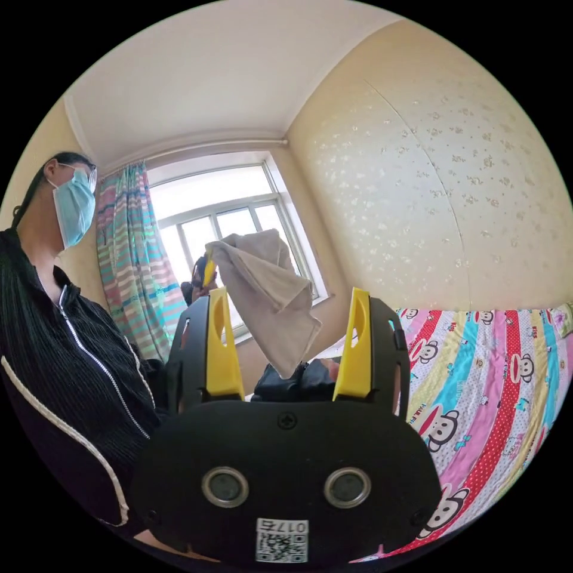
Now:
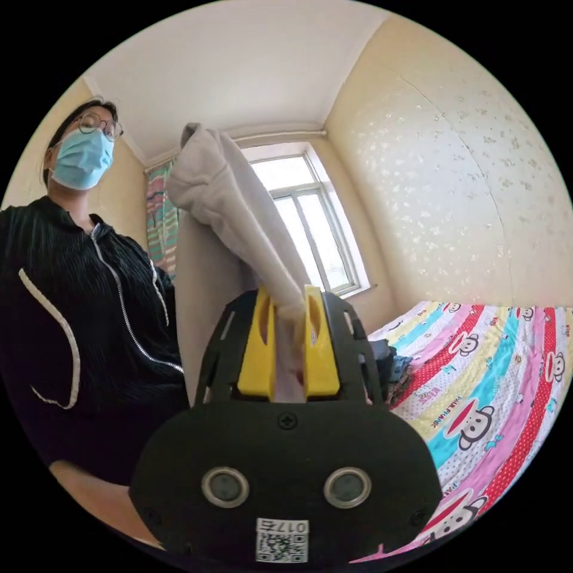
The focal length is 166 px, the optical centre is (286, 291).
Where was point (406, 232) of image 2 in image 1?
[363, 244]
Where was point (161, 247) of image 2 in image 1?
[112, 268]
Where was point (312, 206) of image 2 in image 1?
[269, 218]
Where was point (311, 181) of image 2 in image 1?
[268, 191]
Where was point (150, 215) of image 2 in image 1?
[101, 231]
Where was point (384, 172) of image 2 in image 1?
[343, 185]
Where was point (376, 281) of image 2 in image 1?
[334, 291]
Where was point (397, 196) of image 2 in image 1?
[356, 209]
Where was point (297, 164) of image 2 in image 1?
[255, 174]
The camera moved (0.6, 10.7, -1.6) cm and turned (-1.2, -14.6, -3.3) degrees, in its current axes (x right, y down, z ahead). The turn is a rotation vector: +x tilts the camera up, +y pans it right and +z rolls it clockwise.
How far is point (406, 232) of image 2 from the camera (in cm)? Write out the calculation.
Match in image 1: (363, 244)
Lens distortion: too large to triangulate
Estimated depth ~ 115.4 cm
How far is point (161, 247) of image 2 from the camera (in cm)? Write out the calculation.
Match in image 1: (112, 268)
Lens distortion: too large to triangulate
Estimated depth ~ 113.9 cm
